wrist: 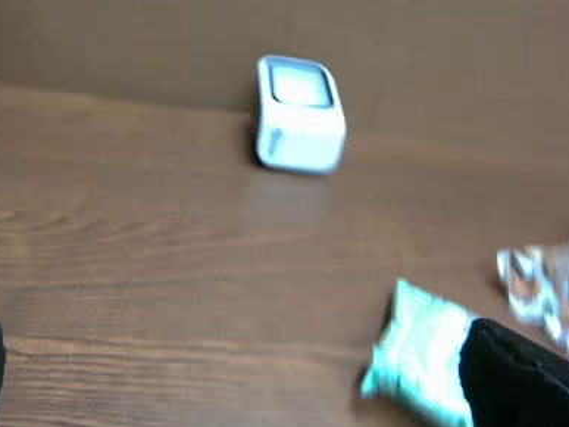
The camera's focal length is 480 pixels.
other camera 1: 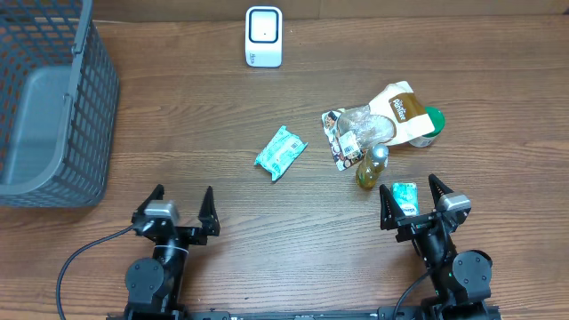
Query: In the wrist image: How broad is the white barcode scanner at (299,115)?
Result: about 9.3cm
